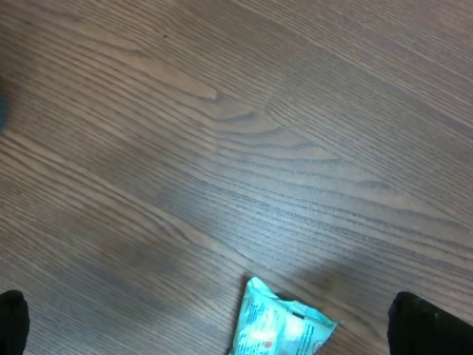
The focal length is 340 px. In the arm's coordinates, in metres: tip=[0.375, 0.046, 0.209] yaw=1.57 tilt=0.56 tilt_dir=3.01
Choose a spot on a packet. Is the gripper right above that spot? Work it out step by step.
Packet: at (279, 337)
Where the gripper would land: (182, 252)
Error right in the picture ≈ 0.082 m
Error up in the picture ≈ -0.069 m
Picture right, in the arm's axes = (cos(yaw), sin(yaw)) = (cos(1.57), sin(1.57)) = (0.001, 1.000)
Picture up, in the arm's axes = (-sin(yaw), cos(yaw)) = (-1.000, 0.001)
Move = error right × picture right + error up × picture up = 0.082 × (0.001, 1.000) + (-0.069) × (-1.000, 0.001) = (0.069, 0.082) m
Goal = tip + move = (0.375, 0.046) + (0.069, 0.082) = (0.444, 0.128) m
Distance to move = √(0.069² + 0.082²) = 0.107 m
Lined up (within 0.02 m)? 0.107 ≥ 0.02, so no
